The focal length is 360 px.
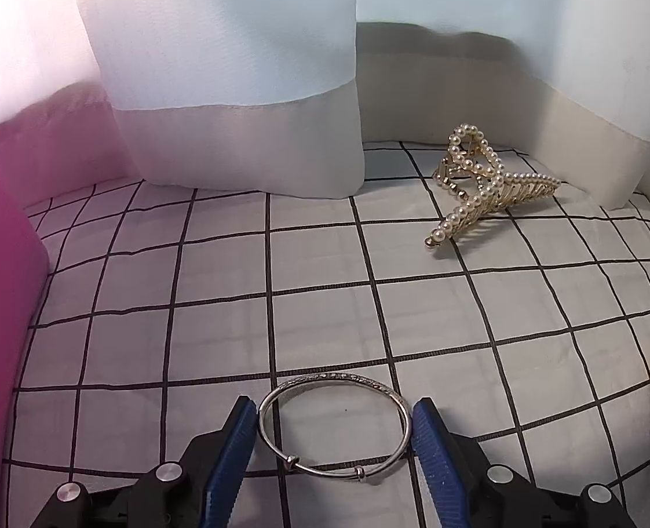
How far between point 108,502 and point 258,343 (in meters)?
0.091

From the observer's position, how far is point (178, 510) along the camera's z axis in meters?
0.059

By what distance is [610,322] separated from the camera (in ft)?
0.472

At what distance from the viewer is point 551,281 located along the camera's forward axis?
0.162 m

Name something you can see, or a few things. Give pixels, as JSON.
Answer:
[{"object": "silver bangle", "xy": [333, 427]}]

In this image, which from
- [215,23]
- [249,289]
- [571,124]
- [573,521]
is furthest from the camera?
[571,124]

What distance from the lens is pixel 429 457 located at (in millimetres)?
88

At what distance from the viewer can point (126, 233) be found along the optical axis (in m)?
0.191

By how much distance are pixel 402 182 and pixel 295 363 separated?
0.426ft

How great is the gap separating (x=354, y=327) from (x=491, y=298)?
68mm

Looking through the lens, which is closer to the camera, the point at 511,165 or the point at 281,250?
the point at 281,250

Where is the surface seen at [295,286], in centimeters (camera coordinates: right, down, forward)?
(-1.3, 1.0, 16.2)

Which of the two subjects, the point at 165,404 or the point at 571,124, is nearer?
the point at 165,404

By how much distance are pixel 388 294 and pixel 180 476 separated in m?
0.116

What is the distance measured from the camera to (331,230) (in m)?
0.184

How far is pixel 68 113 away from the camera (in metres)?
0.185

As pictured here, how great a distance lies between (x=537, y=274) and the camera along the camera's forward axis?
16.5 centimetres

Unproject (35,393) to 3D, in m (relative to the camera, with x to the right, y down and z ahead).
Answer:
(-0.146, 0.058, 0.125)
